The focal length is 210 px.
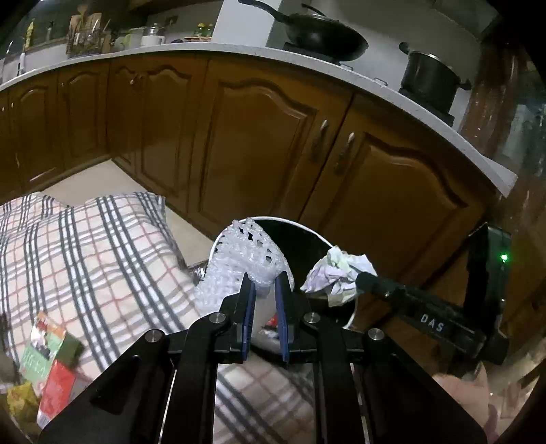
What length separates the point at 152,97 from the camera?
688 mm

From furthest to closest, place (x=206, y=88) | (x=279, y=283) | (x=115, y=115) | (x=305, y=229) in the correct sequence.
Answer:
1. (x=115, y=115)
2. (x=206, y=88)
3. (x=305, y=229)
4. (x=279, y=283)

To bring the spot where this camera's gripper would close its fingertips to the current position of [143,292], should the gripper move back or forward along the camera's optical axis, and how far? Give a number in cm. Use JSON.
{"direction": "forward", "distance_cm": 7.3}

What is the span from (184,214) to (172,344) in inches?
36.87

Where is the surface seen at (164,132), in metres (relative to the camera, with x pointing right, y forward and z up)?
(-0.406, 0.745, 0.382)

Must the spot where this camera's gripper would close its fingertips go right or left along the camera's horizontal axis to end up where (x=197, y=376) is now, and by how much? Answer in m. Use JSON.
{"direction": "left", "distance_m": 0.019}

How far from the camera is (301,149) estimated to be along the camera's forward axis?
1.681 feet

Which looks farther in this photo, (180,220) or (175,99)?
(180,220)

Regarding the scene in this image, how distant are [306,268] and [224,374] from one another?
22.9 centimetres

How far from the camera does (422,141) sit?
34.6cm

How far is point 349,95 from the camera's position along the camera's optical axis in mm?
384

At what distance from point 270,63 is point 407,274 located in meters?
0.704

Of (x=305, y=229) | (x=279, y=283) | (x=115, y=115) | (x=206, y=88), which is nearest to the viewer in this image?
(x=279, y=283)

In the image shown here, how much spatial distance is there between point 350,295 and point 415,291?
0.083 m

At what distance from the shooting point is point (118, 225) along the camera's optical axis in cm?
25.6

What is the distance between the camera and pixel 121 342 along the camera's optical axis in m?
0.154

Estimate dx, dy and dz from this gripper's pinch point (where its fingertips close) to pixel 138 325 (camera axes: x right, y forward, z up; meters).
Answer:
(-0.129, 0.043, -0.070)

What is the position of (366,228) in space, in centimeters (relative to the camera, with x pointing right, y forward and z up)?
(28.0, 52.3, -0.9)

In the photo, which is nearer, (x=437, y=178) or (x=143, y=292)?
(x=143, y=292)

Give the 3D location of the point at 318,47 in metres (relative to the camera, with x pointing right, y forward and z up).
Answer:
(0.194, 0.515, 0.611)

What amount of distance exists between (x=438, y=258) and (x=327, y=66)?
22.83 inches

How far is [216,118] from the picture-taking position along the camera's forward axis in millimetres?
593

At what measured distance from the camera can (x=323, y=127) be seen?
1.470ft

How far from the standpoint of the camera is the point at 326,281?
199 millimetres

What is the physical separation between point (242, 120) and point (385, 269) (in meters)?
0.607

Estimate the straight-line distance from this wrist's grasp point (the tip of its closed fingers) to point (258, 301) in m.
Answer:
0.015

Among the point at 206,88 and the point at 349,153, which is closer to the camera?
the point at 349,153
